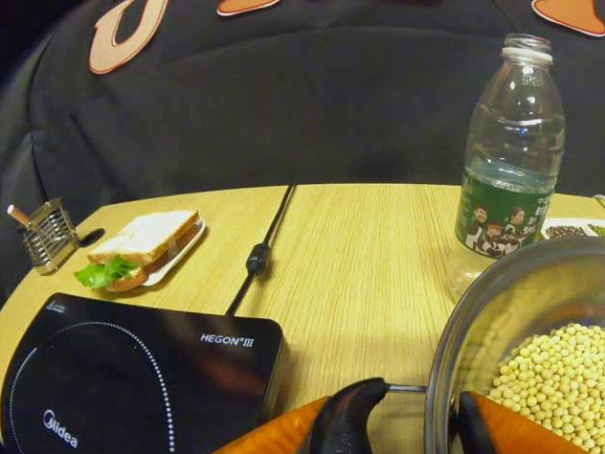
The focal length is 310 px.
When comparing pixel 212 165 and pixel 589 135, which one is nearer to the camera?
pixel 589 135

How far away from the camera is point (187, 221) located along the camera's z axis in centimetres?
36.3

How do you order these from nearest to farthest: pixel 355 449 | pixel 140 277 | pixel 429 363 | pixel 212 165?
pixel 355 449
pixel 429 363
pixel 140 277
pixel 212 165

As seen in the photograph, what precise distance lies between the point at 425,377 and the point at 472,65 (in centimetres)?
48.2

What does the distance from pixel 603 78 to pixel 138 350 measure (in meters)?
0.641

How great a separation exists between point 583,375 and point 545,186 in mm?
144

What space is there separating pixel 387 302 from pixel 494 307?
0.113 m

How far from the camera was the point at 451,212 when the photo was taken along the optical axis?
355 mm

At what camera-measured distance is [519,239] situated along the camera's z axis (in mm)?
160

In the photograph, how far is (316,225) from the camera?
1.204 feet

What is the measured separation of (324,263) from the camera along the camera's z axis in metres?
0.297

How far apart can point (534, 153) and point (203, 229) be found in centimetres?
36.6

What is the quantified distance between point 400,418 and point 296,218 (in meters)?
0.291

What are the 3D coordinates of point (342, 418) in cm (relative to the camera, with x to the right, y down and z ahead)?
(1.0, 8.2, 9.5)

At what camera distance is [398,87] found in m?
0.423

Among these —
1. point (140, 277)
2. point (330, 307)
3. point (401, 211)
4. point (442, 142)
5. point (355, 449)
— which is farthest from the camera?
point (442, 142)

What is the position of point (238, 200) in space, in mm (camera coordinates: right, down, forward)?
(-102, -48, 476)

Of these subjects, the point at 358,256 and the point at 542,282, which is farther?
the point at 358,256

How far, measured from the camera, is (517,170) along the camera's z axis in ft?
0.471

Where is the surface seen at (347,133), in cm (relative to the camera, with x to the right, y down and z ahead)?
(6.5, -17.8, 48.8)

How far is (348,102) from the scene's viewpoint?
459 mm

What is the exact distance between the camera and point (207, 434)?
10.7cm

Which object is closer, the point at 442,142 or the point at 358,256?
the point at 358,256
